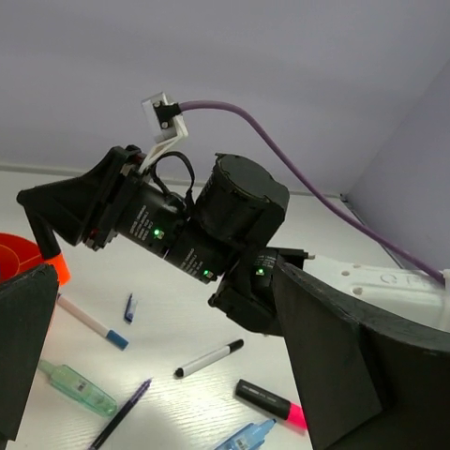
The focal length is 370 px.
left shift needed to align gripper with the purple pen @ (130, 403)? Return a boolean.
true
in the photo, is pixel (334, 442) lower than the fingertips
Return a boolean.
true
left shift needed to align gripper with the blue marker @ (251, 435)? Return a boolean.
false
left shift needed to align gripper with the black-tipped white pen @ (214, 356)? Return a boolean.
false
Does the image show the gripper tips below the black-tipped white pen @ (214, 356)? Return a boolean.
false
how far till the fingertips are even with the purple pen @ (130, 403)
roughly 32 mm
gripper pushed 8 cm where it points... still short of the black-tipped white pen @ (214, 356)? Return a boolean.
true
